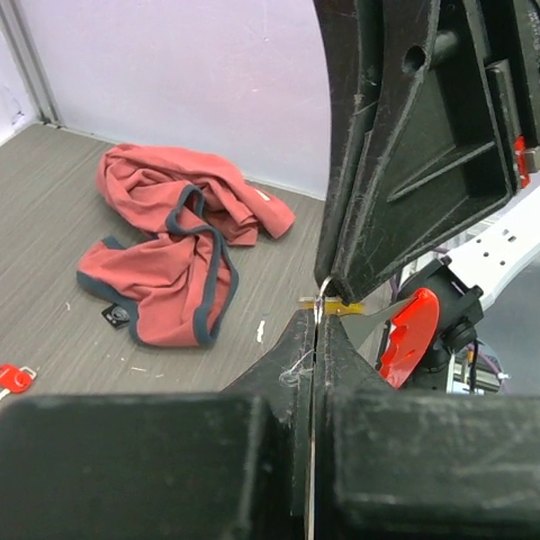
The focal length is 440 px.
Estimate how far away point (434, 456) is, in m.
0.03
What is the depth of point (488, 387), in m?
0.54
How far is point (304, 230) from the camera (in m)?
0.69
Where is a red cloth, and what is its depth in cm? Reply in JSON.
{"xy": [188, 197], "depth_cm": 60.9}
